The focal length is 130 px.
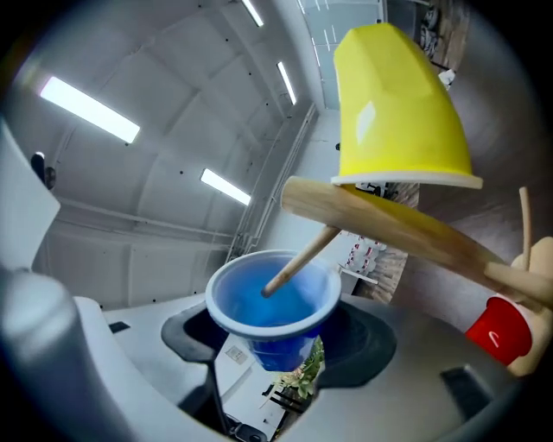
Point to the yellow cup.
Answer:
(397, 104)

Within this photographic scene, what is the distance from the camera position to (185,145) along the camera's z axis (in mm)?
1860

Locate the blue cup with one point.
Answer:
(271, 315)

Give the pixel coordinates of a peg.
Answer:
(298, 263)

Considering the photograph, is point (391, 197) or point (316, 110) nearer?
point (391, 197)

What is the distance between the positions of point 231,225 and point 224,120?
101.84 inches

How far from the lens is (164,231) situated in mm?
1927

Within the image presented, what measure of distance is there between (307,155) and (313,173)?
68.2cm

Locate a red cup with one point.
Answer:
(499, 333)

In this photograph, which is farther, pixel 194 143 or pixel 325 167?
pixel 325 167

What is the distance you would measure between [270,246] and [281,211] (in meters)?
1.029

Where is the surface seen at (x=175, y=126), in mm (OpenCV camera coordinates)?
(-1719, -1715, 1574)

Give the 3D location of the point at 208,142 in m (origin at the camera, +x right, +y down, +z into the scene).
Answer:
(-1.384, -1.732, 2.226)

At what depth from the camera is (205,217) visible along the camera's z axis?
2.690 meters

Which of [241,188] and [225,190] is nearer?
[225,190]

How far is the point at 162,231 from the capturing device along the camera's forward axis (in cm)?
189.4

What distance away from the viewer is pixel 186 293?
2492 millimetres

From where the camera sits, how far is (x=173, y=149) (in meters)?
1.707

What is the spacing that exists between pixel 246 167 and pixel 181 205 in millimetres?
1985

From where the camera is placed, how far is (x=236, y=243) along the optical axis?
3.263 metres

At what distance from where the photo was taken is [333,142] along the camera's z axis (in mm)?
3273
